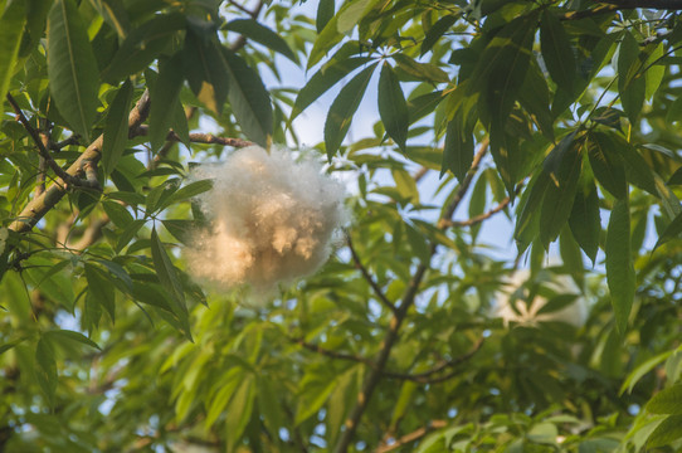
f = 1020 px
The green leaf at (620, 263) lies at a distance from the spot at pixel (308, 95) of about 32.2cm.
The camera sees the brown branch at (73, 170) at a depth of 95.3cm.
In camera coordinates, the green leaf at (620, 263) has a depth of 93.2cm.
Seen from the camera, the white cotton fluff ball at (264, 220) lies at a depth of 97.3cm.
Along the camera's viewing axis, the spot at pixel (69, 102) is 74.5cm out.
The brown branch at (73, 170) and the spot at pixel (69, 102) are 21.9cm apart.
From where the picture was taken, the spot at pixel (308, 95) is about 91.1cm away.
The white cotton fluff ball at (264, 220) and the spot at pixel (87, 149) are 17.7cm apart.
